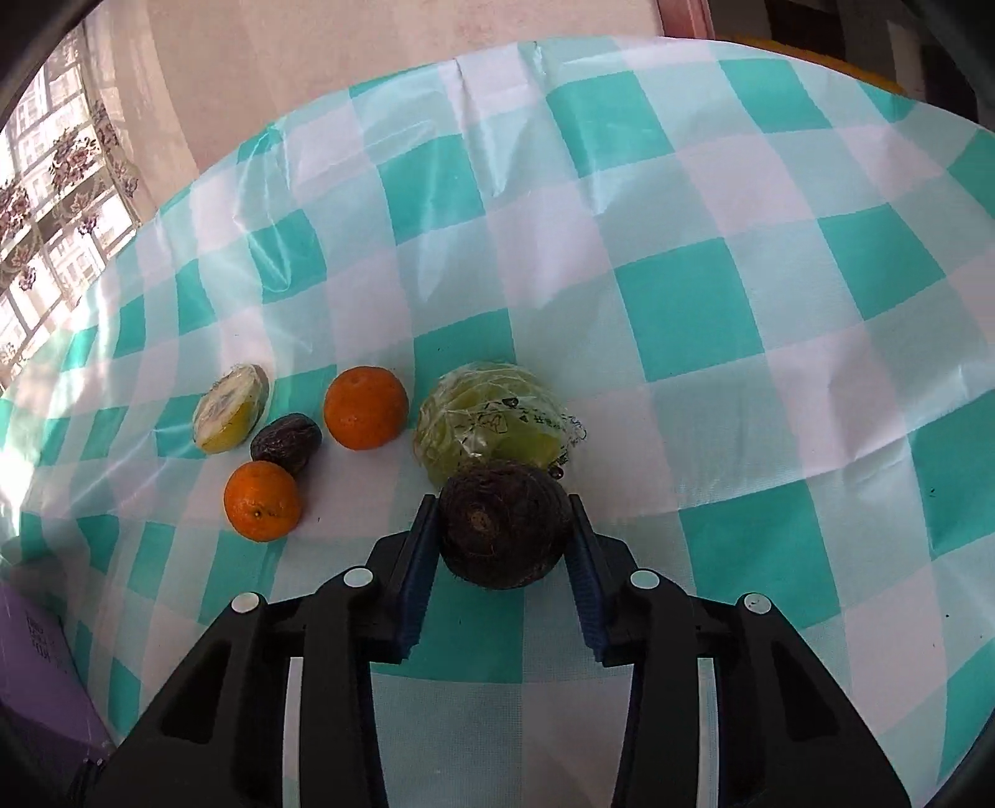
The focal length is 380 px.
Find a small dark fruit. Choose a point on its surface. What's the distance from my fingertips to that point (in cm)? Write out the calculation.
Where the fingertips would meet: at (503, 518), depth ≈ 12.9 cm
Small dark fruit: at (505, 517), depth ≈ 9.9 cm
Ahead = object depth − fingertip depth = 9.9 − 12.9 = -3.0 cm
Right of the fingertips ≈ 0.0 cm
Down from the fingertips ≈ -0.9 cm
Straight-line distance = √(ahead² + right² + down²) = √((-3.0)² + 0.0² + (-0.9)²) = 3.1 cm
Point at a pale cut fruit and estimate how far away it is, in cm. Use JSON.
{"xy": [233, 405], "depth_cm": 19.7}
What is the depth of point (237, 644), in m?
0.050
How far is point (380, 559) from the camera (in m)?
0.086
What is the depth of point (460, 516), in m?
0.105
